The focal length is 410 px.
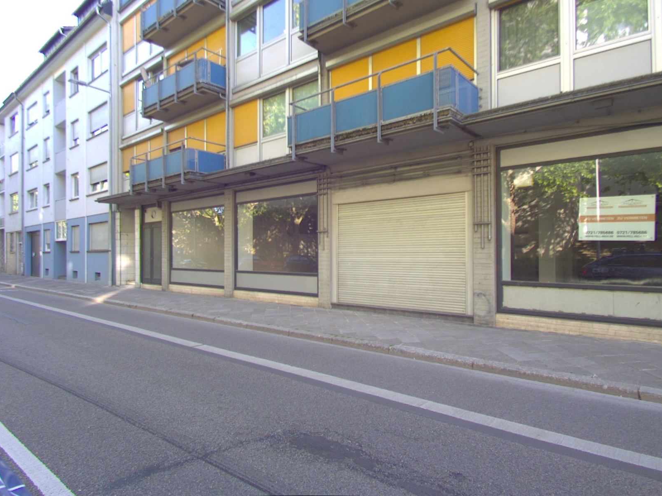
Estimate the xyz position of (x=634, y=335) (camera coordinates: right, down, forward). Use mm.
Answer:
(4706, 1317, 6676)

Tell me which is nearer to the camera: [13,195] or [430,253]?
[430,253]

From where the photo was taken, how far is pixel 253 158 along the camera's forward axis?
12.5 meters

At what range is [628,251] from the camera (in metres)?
18.3

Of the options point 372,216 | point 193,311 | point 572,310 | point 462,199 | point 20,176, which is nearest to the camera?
point 572,310

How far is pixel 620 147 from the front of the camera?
684 centimetres

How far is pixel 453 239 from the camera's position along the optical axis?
8521 millimetres

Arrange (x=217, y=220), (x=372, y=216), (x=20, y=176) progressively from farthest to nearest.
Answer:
(x=20, y=176)
(x=217, y=220)
(x=372, y=216)

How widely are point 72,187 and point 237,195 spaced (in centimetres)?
1459

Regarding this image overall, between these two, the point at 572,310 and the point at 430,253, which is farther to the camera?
the point at 430,253

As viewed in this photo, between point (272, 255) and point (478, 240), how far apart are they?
1288 cm

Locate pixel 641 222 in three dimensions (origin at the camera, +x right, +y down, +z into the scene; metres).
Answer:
(4.86, -0.39, 6.72)

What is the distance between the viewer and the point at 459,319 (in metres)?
8.37

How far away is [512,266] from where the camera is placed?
842 centimetres

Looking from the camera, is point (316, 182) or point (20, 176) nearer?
point (316, 182)

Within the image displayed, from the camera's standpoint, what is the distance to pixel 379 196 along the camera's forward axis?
9.64m

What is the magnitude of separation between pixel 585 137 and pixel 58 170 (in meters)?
26.1

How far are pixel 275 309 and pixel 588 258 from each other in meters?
14.9

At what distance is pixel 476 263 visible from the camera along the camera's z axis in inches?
322

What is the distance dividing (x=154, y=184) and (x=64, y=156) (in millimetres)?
13633

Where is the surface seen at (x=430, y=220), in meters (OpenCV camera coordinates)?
(2.10, -0.58, 8.88)

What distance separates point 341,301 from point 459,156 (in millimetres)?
4295

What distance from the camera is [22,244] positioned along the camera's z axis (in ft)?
91.1
